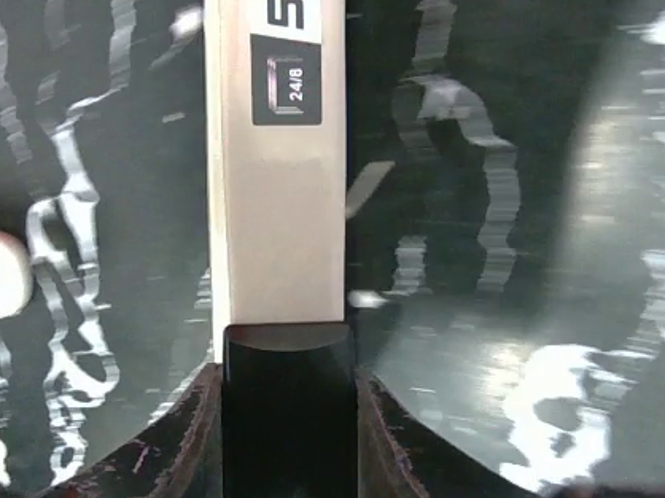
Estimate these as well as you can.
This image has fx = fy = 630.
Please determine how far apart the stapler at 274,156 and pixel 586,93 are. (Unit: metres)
Around 0.079 m.
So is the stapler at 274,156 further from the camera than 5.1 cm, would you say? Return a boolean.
True
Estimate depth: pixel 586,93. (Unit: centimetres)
About 15.0 cm from the camera.
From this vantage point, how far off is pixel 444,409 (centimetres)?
18.2 cm or so.
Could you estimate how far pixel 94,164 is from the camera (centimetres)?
The camera is 19.2 cm from pixel 94,164.
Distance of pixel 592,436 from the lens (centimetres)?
Pixel 592,436 sits about 17.2 cm away.
